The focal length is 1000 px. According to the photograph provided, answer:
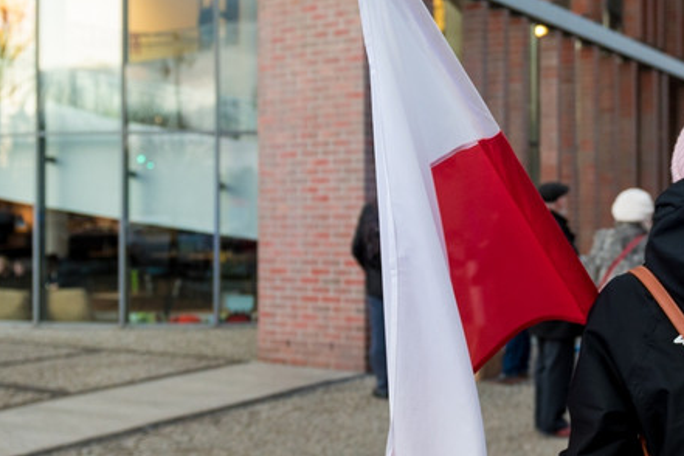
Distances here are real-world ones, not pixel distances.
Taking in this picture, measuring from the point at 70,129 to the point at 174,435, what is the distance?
22.8 ft

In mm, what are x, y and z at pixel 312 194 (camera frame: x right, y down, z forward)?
(-270, -324, 9708)

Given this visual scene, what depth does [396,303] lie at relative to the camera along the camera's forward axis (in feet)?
7.25

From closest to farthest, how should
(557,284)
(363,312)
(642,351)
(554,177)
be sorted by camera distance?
(642,351)
(557,284)
(363,312)
(554,177)

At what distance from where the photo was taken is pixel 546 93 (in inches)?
486

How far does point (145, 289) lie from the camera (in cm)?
1311

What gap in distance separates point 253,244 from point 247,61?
235 cm

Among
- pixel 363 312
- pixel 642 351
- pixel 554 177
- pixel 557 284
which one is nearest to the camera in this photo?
pixel 642 351

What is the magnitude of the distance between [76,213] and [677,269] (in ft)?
39.9

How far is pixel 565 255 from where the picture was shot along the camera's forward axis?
260cm

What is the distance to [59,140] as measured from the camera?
13244mm

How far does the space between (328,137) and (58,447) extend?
4.00 metres

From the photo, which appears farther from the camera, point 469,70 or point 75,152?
point 75,152

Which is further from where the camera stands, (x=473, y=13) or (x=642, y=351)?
(x=473, y=13)

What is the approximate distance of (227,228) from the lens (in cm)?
1296

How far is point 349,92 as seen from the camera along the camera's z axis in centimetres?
940

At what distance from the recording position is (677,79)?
1721 centimetres

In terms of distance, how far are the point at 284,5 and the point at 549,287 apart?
7745 millimetres

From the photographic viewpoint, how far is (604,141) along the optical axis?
1413cm

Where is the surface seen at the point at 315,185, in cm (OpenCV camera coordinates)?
(-24, -41, 967)

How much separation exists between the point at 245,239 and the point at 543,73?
4339mm

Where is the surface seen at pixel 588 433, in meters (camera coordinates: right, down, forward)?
(0.47, 0.40, 1.88)
